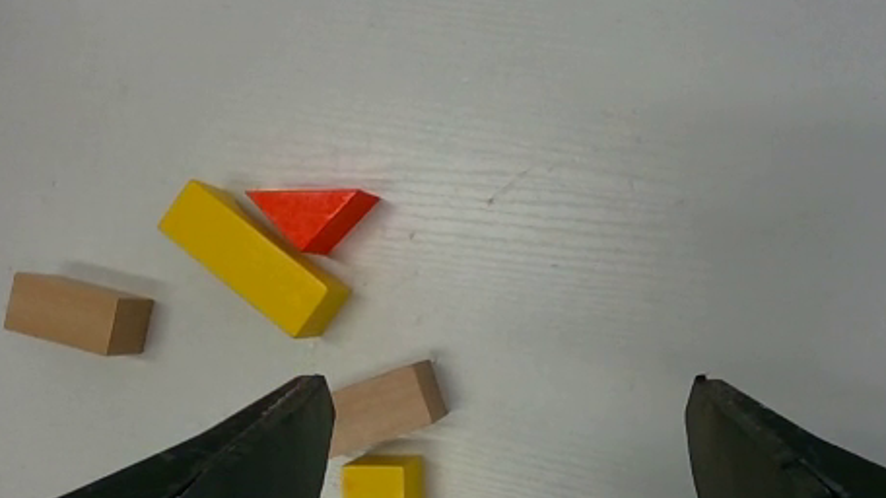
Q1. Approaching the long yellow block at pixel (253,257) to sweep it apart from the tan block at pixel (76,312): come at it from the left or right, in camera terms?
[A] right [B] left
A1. B

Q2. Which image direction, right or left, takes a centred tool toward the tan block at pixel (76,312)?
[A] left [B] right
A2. A

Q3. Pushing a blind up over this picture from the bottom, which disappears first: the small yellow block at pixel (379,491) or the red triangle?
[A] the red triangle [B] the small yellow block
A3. B

